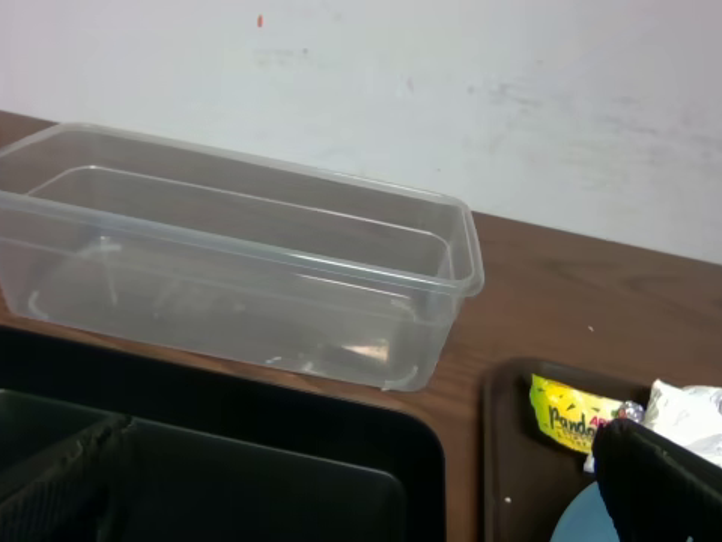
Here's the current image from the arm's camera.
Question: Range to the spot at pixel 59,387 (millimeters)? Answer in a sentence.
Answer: The camera is 275mm from the spot at pixel 59,387.

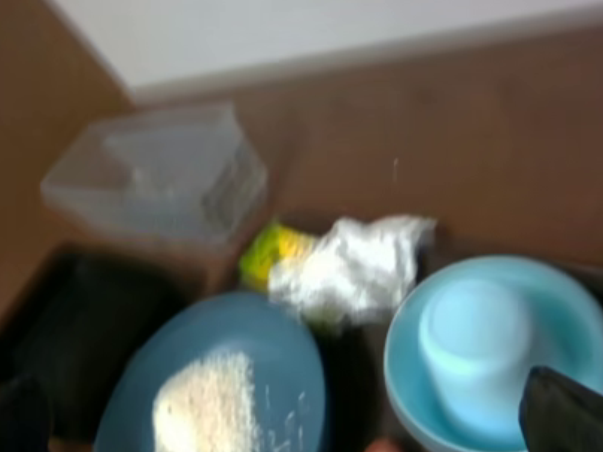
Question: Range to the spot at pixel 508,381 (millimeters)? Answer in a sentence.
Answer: The camera is 234mm from the spot at pixel 508,381.

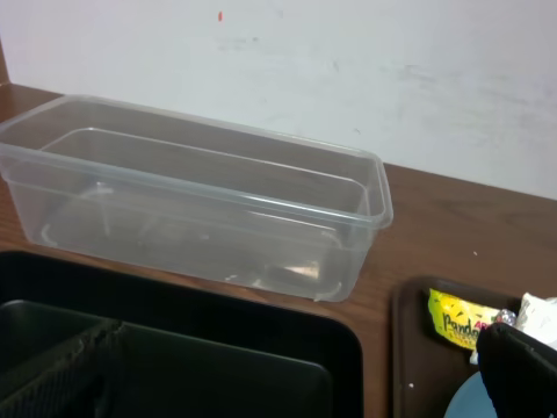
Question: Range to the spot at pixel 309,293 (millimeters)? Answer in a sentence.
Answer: The camera is 327mm from the spot at pixel 309,293.

